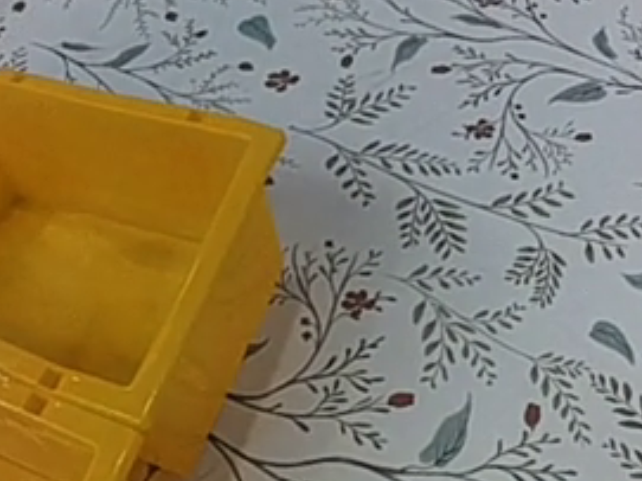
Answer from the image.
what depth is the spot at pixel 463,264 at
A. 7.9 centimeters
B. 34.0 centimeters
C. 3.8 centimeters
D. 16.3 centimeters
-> B
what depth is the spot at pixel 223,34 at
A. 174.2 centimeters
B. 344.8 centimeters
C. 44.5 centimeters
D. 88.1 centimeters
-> C
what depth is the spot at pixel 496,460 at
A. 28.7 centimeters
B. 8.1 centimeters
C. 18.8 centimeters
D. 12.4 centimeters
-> A
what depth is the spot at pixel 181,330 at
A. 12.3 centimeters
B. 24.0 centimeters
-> B
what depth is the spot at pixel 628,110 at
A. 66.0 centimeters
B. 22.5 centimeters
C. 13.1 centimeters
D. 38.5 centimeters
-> D
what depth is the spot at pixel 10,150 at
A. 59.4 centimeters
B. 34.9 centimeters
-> B
